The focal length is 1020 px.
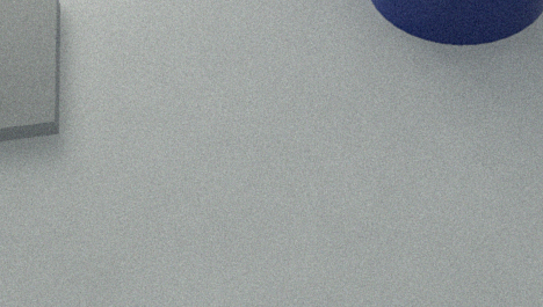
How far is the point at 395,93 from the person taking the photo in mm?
353

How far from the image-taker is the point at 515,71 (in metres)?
0.356

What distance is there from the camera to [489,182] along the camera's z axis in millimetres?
327

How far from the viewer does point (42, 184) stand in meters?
0.337

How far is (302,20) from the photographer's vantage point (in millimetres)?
378

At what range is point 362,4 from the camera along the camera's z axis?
0.382m

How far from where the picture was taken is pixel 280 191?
0.330 m

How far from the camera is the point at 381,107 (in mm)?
349
